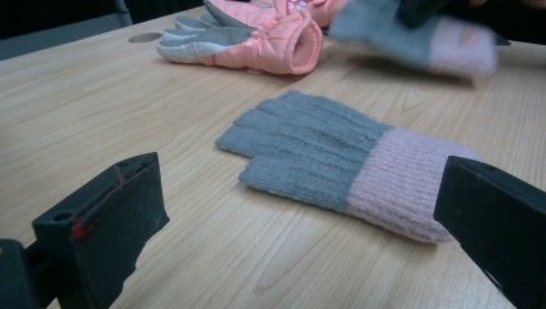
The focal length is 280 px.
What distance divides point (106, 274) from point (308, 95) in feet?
0.683

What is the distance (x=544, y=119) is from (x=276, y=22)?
25.0 centimetres

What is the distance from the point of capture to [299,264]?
13.4 cm

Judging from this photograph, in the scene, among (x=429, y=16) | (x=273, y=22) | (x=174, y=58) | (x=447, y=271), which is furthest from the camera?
(x=174, y=58)

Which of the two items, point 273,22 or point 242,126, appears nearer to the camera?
point 242,126

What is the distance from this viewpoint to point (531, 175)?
0.172 m

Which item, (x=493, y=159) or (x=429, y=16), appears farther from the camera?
(x=429, y=16)

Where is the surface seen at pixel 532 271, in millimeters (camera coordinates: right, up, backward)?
(57, -26, -62)

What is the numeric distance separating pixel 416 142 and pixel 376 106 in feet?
0.258

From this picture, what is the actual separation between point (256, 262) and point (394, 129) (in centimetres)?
12.7

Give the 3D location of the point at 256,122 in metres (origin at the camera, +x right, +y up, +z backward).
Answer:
(-0.012, 0.024, -0.214)

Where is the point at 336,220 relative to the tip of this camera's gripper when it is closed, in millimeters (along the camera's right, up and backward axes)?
(25, -28, -39)

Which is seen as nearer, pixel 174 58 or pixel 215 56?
pixel 215 56

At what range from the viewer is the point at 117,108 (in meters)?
0.259

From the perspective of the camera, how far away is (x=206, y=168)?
19.0cm

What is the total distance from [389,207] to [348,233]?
2.5cm

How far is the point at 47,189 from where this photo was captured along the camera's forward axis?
0.180m

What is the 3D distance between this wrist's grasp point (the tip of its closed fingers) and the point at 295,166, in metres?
0.058

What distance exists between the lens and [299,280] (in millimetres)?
128

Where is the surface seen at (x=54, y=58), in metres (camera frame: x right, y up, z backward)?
(-0.295, 0.130, -0.374)

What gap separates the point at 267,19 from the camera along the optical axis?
0.320 meters

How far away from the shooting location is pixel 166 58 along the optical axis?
0.331m

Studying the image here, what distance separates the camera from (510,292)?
2.62 inches

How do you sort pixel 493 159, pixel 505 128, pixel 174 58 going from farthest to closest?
pixel 174 58 → pixel 505 128 → pixel 493 159

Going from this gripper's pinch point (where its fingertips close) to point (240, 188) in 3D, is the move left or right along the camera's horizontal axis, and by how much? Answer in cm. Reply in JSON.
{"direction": "left", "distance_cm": 3.0}

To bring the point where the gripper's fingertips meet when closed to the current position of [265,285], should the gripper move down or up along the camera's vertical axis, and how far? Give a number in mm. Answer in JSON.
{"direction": "down", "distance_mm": 52}

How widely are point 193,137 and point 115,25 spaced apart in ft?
5.309
